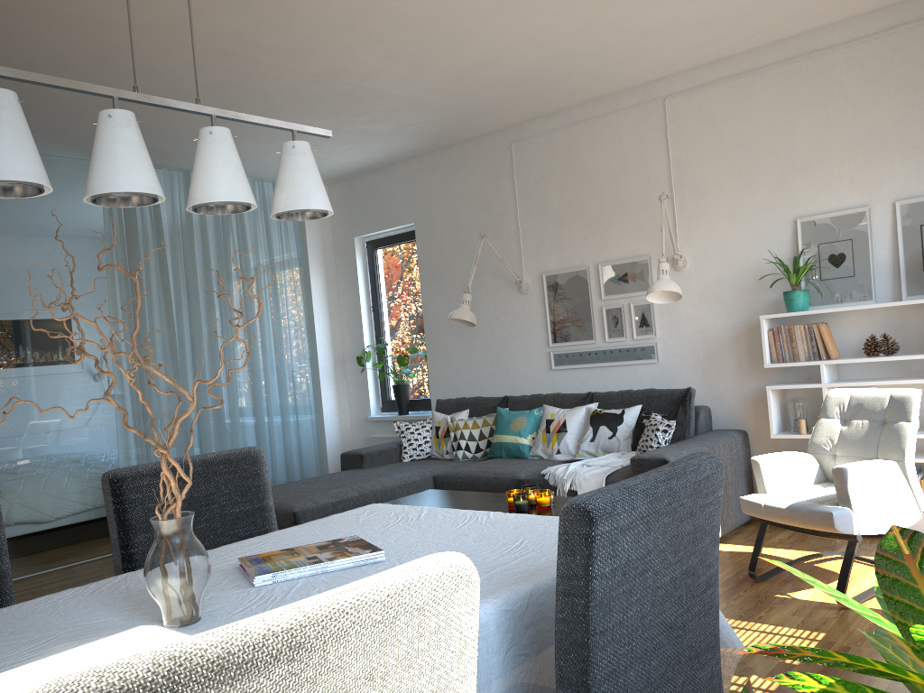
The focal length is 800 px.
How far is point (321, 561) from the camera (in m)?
1.694
